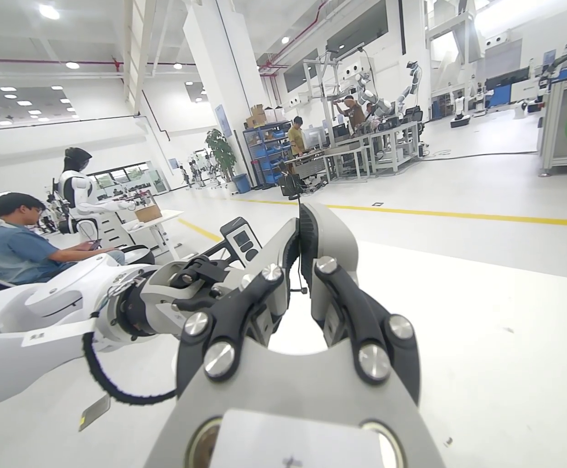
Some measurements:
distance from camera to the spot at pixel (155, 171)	6.626 m
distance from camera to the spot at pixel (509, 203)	1.771 m
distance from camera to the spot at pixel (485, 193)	2.044 m
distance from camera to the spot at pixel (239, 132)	4.900 m
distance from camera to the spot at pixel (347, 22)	5.046 m
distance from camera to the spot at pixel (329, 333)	0.088 m
